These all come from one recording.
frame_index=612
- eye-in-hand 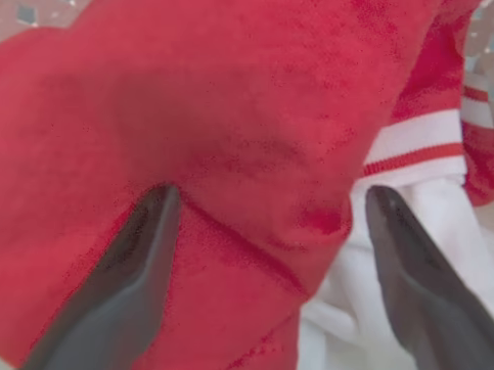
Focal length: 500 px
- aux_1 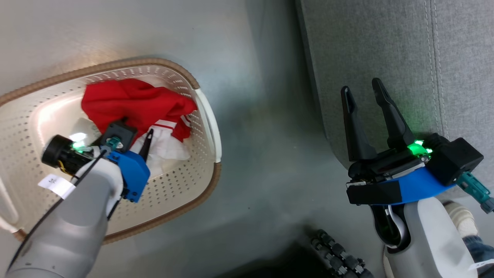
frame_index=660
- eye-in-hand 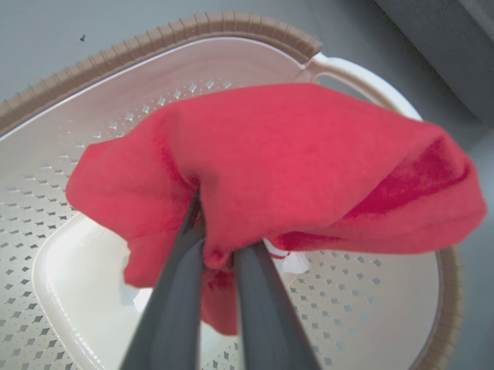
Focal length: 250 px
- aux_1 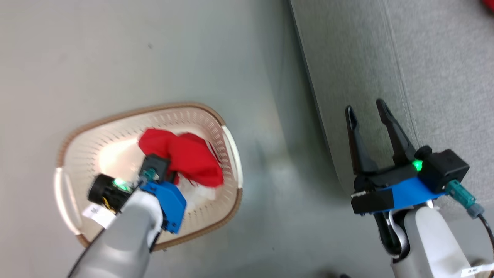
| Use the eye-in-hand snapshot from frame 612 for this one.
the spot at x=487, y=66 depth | 0.152 meters. |
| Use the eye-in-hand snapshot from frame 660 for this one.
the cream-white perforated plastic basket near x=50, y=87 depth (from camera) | 0.119 meters. |
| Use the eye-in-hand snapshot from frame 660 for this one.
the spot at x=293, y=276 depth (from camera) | 0.258 meters. |
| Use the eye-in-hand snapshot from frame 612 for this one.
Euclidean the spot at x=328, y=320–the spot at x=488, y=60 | 0.094 meters. |
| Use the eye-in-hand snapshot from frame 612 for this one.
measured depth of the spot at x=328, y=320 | 0.138 meters. |
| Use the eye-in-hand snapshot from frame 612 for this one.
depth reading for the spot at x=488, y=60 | 0.150 meters. |
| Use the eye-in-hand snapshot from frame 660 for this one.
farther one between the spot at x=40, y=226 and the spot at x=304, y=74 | The spot at x=40, y=226. |
